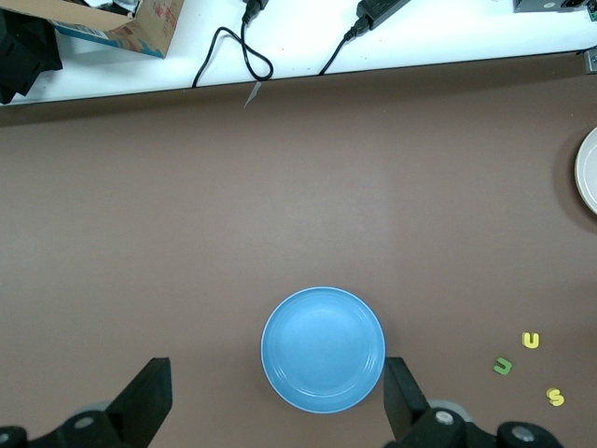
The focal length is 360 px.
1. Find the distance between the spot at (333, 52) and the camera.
Its depth is about 0.656 metres.
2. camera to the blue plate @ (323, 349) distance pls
I'd estimate 0.593 metres.
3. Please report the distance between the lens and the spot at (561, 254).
0.605 metres or so.
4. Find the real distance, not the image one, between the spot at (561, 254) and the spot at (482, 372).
roughly 0.240 metres
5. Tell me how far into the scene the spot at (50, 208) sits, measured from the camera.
The spot at (50, 208) sits about 0.633 metres away.
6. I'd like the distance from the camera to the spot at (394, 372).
Depth: 0.134 metres.
